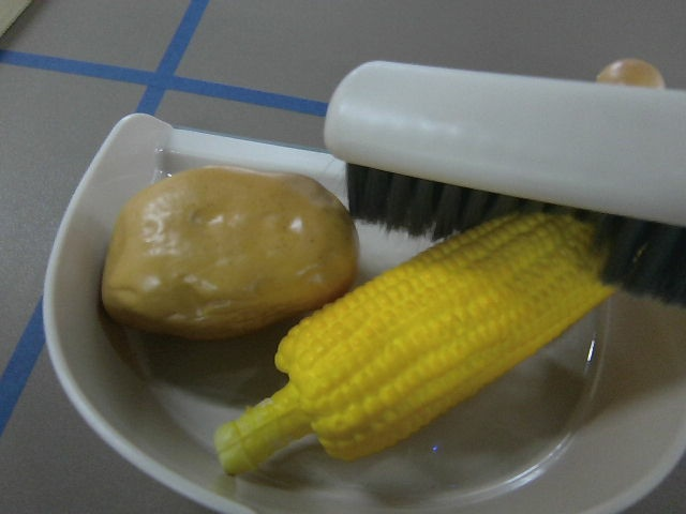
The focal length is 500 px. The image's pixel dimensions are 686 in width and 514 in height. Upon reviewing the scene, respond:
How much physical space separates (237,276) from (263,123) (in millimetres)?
122

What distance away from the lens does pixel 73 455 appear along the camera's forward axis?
0.180 m

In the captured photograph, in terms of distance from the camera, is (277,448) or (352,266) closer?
(277,448)

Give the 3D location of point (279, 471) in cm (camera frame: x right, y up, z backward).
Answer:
(-2.2, -7.4, -17.4)

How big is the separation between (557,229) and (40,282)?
0.205 metres

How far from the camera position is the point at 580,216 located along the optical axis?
0.158m

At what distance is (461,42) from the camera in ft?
0.964

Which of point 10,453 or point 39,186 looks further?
point 39,186

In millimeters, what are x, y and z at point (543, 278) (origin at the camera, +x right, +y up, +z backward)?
(63, -6, -158)

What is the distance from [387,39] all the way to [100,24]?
16.5 centimetres

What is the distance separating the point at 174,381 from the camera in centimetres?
18.9

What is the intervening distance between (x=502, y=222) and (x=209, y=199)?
99mm

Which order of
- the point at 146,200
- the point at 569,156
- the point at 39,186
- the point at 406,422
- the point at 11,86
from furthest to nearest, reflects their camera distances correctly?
the point at 11,86 → the point at 39,186 → the point at 146,200 → the point at 406,422 → the point at 569,156

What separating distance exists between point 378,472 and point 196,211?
0.112 metres

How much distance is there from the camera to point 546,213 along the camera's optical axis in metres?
0.163

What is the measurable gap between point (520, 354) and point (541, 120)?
0.241 feet

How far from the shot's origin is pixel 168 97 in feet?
0.859

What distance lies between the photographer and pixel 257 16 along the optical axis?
0.295m

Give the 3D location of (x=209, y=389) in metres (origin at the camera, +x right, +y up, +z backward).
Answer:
(-0.051, -0.049, -0.189)

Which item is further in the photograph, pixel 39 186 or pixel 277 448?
pixel 39 186

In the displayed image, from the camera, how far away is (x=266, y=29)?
290 millimetres

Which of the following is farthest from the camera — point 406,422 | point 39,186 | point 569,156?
point 39,186

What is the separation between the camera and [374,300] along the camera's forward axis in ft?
0.519
